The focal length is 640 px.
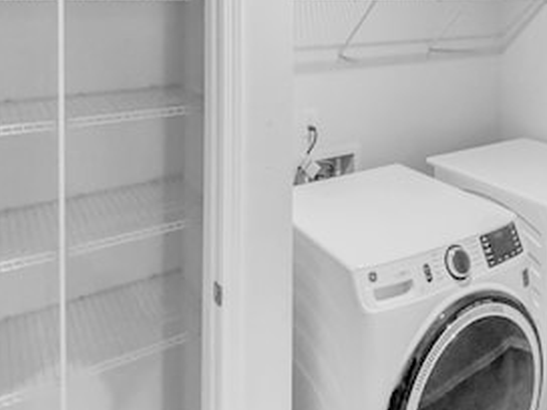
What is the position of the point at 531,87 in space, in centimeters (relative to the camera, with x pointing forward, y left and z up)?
(299, -126, 57)

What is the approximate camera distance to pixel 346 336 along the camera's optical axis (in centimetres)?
172

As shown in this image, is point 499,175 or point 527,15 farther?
point 527,15

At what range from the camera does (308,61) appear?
2.58 meters

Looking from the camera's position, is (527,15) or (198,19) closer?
(198,19)

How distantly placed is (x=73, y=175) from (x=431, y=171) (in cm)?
158

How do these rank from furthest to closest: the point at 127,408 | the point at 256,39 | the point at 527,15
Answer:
the point at 527,15, the point at 127,408, the point at 256,39

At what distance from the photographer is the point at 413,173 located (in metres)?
2.44

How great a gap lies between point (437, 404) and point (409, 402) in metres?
0.11

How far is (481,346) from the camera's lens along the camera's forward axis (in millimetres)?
1789

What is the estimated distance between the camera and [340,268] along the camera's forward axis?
5.64 feet

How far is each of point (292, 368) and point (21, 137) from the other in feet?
3.55

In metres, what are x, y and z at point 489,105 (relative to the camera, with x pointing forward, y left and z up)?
(3.15, -1.10, 0.51)

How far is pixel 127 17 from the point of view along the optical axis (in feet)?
6.89

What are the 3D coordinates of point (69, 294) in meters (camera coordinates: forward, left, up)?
(2.18, 0.66, -0.29)

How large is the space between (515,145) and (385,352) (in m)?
1.63

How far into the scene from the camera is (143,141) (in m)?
2.21

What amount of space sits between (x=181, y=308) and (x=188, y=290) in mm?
91

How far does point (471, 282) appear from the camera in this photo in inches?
70.0

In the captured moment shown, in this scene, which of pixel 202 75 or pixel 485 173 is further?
pixel 485 173

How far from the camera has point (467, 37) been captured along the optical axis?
299 cm

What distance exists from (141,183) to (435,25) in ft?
5.12

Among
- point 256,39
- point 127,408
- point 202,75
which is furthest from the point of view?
point 127,408
